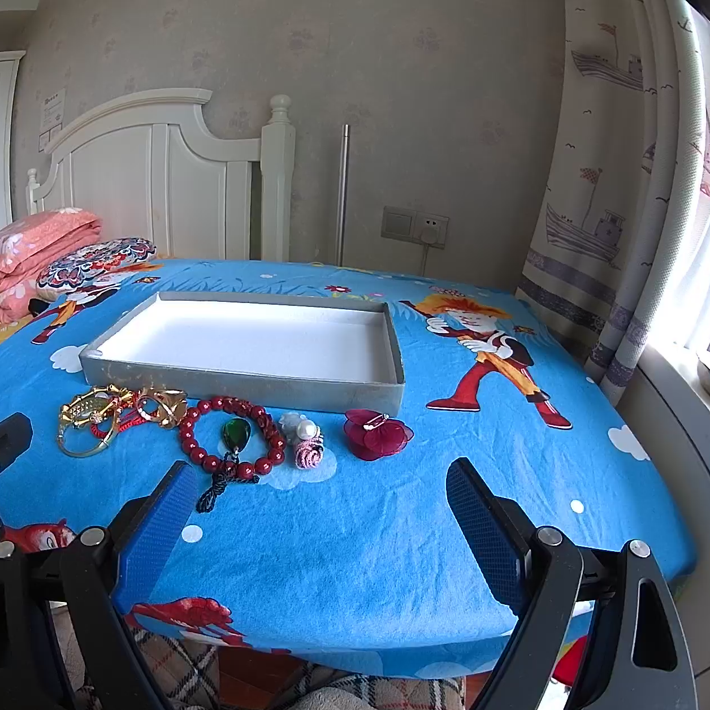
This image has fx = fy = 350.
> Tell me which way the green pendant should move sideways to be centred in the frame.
Right
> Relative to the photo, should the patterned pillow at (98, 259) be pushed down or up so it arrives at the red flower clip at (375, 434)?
Down
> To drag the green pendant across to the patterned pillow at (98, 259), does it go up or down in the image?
Up
